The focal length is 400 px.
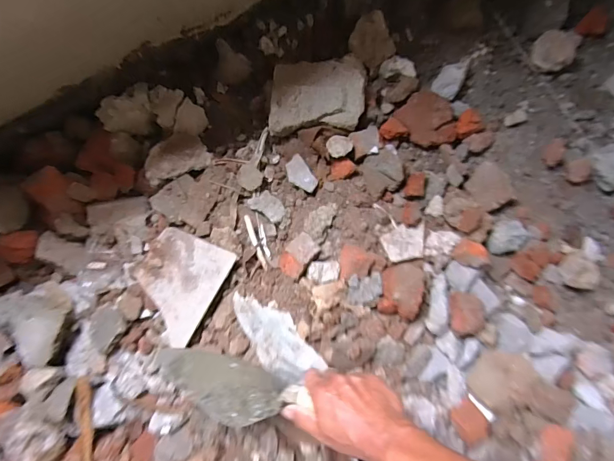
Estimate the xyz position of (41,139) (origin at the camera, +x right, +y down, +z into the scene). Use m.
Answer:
(-0.438, -0.151, 0.660)

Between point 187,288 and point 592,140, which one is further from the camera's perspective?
point 592,140

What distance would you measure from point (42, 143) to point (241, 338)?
18.23 inches

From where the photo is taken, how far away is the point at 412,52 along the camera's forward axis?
735 millimetres

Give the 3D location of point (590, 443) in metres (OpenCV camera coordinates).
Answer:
(0.428, 0.322, 0.604)

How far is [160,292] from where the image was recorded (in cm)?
60.1

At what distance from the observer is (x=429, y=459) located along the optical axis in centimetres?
33.7

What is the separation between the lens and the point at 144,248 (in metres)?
0.643

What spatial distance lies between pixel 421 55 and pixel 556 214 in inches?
14.97

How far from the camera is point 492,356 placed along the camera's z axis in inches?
26.21

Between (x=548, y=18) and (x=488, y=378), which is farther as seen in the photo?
(x=548, y=18)

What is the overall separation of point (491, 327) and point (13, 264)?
80.7cm

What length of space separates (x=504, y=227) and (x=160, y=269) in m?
0.567

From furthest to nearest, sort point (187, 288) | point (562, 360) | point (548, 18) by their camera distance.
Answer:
point (548, 18) > point (562, 360) > point (187, 288)

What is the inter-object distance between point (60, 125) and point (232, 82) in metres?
0.293

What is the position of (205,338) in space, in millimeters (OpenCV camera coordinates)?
(-153, 163, 603)

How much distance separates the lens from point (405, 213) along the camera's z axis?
0.658 meters

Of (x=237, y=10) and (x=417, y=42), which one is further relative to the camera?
(x=417, y=42)

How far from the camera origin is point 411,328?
658mm

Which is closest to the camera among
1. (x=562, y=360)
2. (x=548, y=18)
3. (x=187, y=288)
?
(x=187, y=288)

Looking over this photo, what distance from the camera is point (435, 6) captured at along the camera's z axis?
754 mm

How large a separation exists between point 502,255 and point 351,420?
44.6 cm

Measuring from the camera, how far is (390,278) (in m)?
0.620
